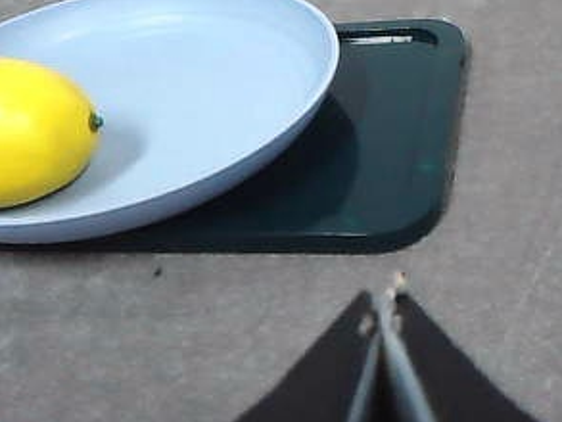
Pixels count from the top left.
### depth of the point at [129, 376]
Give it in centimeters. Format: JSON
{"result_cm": 28.9}

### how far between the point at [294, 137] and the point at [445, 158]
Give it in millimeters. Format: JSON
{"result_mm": 60}

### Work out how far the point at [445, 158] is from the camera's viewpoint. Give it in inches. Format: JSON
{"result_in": 13.2}

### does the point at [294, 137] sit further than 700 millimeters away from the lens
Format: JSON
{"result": false}

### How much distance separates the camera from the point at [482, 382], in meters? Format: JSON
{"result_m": 0.099}

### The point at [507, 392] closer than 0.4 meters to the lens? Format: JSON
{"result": true}

